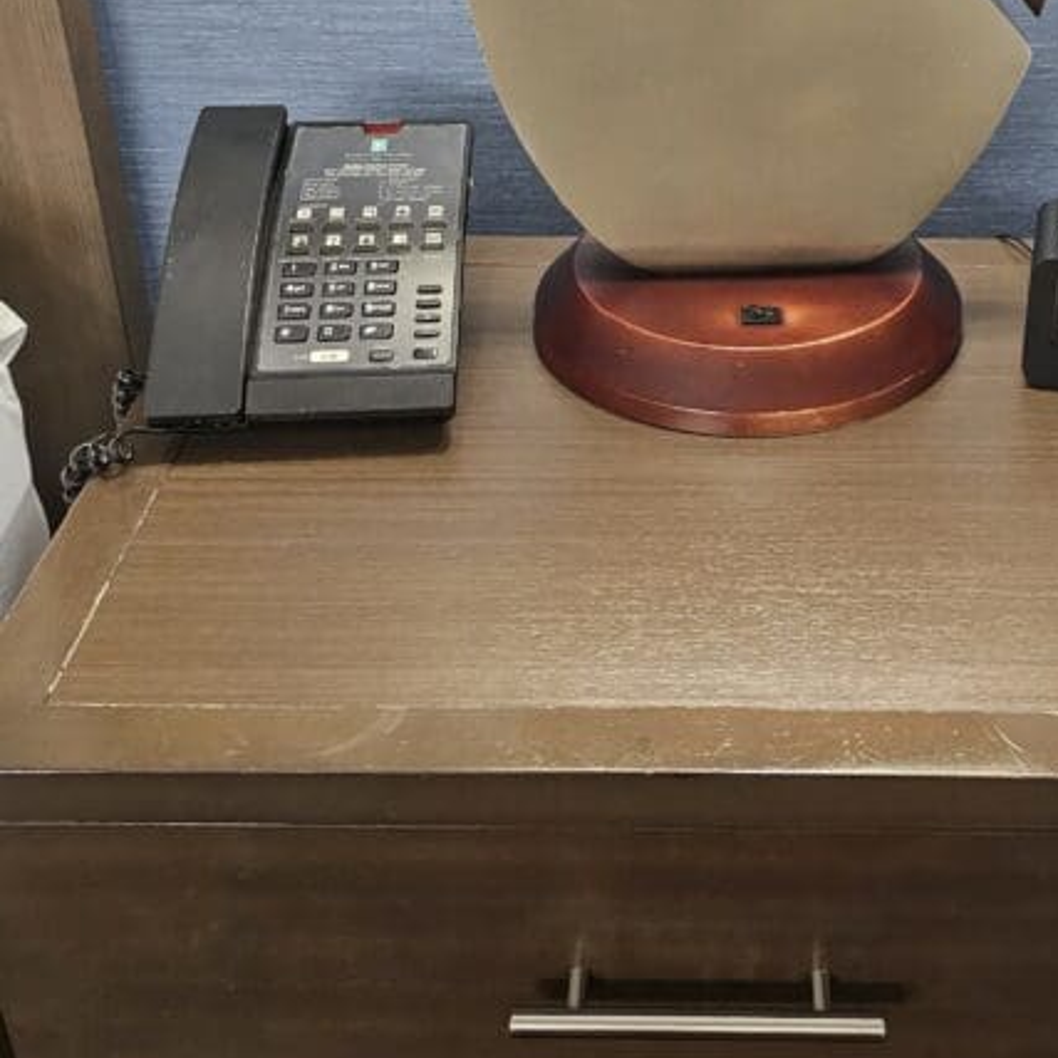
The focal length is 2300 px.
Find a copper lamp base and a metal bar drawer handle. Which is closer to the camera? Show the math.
Copper lamp base: pixel (744, 340), depth: about 113.2 cm
Metal bar drawer handle: pixel (699, 1019), depth: about 97.7 cm
Comparison: 97.7 < 113.2
Answer: metal bar drawer handle
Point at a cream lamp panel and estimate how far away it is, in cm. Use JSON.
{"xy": [707, 13], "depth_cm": 108.7}
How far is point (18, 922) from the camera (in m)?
0.97
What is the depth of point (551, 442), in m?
1.12
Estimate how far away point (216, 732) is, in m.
0.95
